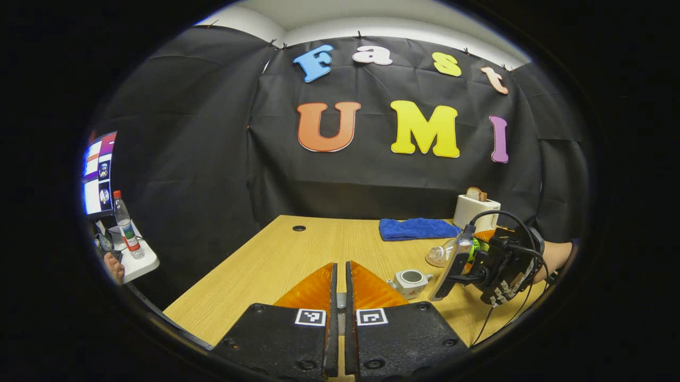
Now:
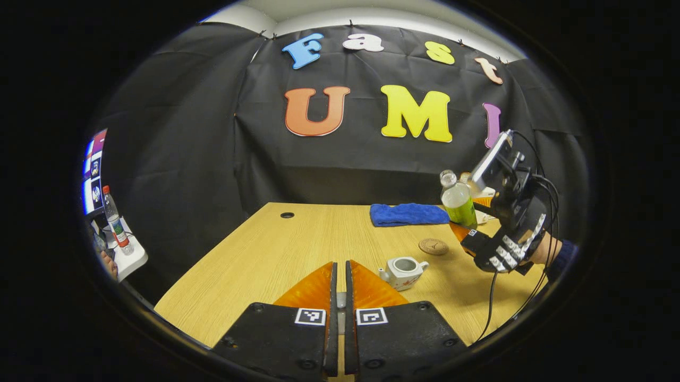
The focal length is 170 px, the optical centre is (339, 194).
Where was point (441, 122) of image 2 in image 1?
[449, 137]
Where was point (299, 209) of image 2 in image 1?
[311, 223]
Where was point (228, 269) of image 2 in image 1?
[243, 279]
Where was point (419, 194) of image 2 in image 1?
[427, 210]
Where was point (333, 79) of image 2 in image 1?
[344, 94]
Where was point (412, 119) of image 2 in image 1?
[421, 135]
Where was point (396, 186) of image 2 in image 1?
[405, 201]
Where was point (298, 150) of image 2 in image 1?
[311, 165]
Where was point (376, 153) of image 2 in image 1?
[386, 169]
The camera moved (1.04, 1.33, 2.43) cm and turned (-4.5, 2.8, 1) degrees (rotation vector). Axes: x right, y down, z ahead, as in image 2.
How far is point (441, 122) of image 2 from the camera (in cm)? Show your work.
Same point in image 1: (449, 137)
Lens distortion: too large to triangulate
Depth ≈ 62.2 cm
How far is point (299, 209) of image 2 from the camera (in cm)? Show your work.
Same point in image 1: (311, 223)
Lens distortion: small
Corrected for the turn = (311, 223) rotated by (4.5, -2.8, -1) degrees = (303, 210)
Disparity in x = 303 − 299 = 4 px, too small to triangulate
Depth ≈ 68.2 cm
